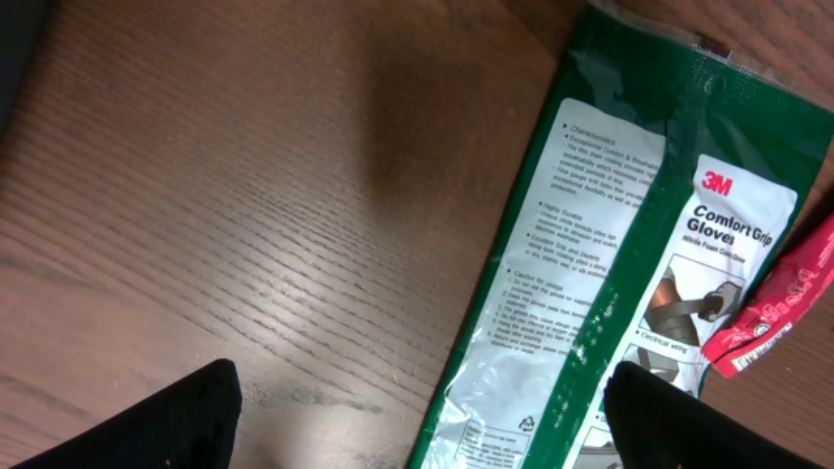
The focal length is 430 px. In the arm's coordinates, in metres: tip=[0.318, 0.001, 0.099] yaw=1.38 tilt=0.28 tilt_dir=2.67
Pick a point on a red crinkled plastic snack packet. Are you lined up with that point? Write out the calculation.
Red crinkled plastic snack packet: pixel (798, 282)
Spot straight below the gripper: (399, 263)
Error right in the image ≈ 0.191 m
Error up in the image ≈ -0.006 m
Image right, in the arm's axes = (cos(yaw), sin(yaw)) = (cos(1.38), sin(1.38)) = (0.190, 0.982)
Image up, in the arm's axes = (-sin(yaw), cos(yaw)) = (-0.982, 0.190)
Move = error right × image right + error up × image up = 0.191 × (0.190, 0.982) + (-0.006) × (-0.982, 0.190) = (0.042, 0.186) m
New position = tip + move = (0.318, 0.001) + (0.042, 0.186) = (0.360, 0.187) m
Distance to move = √(0.042² + 0.186²) = 0.191 m
Lined up (within 0.02 m)? 0.191 ≥ 0.02, so no
